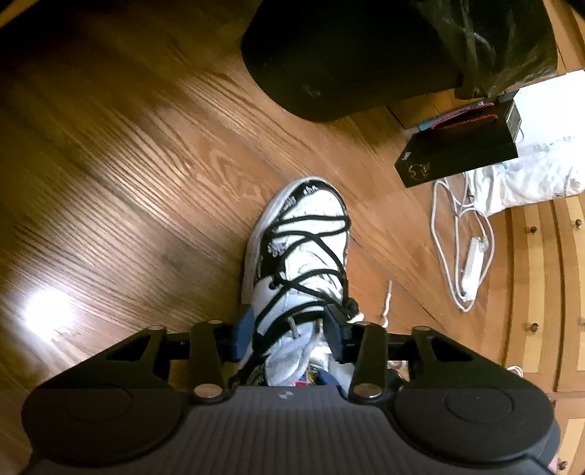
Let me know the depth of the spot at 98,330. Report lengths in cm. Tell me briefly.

Around 16.9 cm.

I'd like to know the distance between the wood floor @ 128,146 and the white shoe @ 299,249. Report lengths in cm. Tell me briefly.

Estimated: 17.5 cm.

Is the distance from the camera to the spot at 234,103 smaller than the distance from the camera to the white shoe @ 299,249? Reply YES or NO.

NO

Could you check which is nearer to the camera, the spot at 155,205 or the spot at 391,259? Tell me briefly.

The spot at 155,205 is the nearer one.

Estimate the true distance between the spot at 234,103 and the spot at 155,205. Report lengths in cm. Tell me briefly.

Around 14.7 cm.

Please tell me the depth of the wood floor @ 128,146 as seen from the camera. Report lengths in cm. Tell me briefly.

It's about 19.9 cm away.

